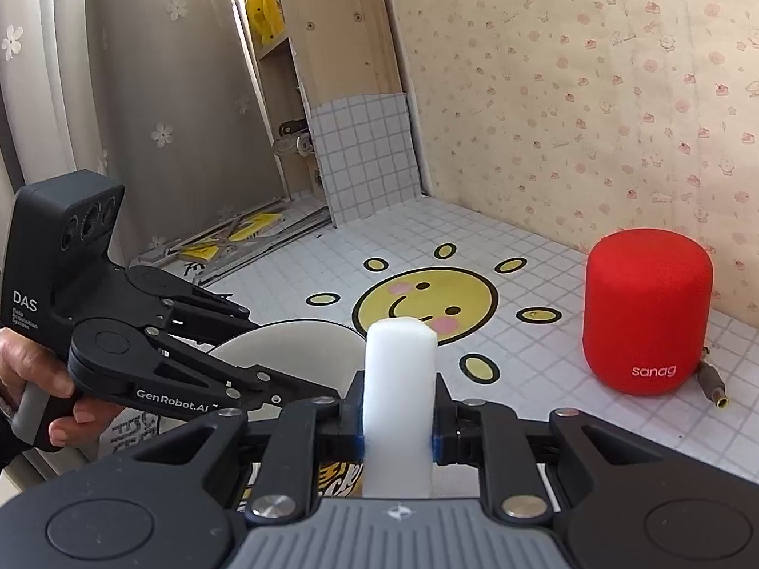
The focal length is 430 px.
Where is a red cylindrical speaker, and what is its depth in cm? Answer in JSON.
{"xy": [649, 280], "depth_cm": 18.8}
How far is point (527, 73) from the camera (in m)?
0.341
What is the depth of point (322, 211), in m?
0.611
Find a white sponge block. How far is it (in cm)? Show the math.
Pixel: (398, 399)
Endpoints: (362, 406), (433, 409)
Size in pixels = √((433 - 362)² + (409 - 406)²) = 71 px
Real size ≈ 1.7 cm
Depth = focal length × real size / size in pixels = 430 × 1.7 / 71 = 10.3 cm
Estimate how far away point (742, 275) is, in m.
0.236
